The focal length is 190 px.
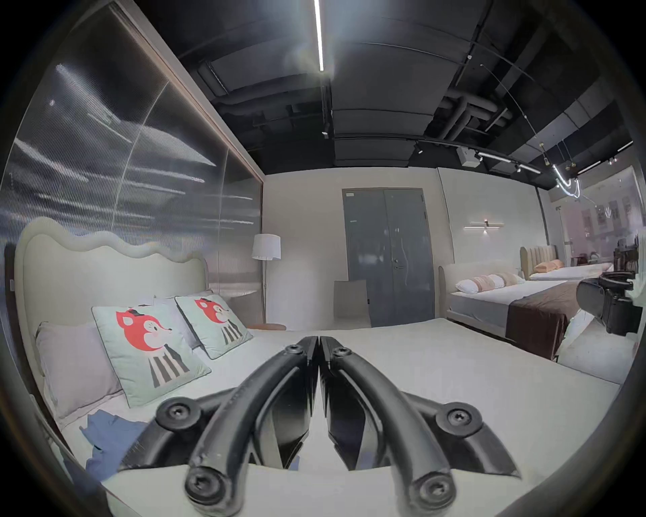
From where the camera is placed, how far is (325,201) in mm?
3094

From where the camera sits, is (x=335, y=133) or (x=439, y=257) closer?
(x=335, y=133)

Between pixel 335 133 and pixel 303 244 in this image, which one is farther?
pixel 303 244

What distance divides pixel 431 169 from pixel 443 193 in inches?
20.34

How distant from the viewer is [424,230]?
2938mm

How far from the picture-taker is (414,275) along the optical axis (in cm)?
289.8

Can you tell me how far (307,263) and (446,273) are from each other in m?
2.265

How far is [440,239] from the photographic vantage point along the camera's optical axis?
2901mm

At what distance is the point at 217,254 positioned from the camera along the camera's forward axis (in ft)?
5.937

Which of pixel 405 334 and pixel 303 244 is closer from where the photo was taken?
pixel 405 334

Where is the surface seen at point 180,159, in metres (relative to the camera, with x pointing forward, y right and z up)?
(1.183, -1.217, 0.841)

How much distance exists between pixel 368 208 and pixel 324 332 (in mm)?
2304

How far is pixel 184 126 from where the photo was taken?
113.9 cm

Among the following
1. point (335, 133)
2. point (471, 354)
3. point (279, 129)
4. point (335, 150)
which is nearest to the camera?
point (471, 354)

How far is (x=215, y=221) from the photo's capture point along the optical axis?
5.872 feet

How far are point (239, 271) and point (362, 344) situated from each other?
182.4cm

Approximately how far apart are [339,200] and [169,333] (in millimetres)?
2943

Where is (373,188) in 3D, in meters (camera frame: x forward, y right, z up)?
(3.060, 0.854, 1.190)

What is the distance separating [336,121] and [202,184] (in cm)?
174.9

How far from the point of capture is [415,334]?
1064mm

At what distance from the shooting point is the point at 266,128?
3.077m

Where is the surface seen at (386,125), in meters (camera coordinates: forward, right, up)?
(2.048, 0.826, 1.763)

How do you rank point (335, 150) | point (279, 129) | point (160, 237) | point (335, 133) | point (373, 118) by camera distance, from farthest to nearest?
point (279, 129) → point (335, 150) → point (335, 133) → point (373, 118) → point (160, 237)
